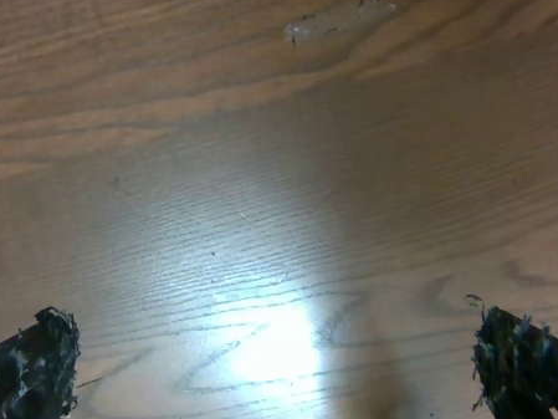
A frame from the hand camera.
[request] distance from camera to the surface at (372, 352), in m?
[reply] 0.371 metres
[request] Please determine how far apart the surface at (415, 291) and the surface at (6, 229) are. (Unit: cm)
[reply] 34.7 centimetres
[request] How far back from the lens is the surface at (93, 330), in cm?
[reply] 35.0 centimetres
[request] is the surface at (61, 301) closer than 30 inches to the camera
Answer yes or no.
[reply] yes
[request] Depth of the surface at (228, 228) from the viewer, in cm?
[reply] 33.0 centimetres
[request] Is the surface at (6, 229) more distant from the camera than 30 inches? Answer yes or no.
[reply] no
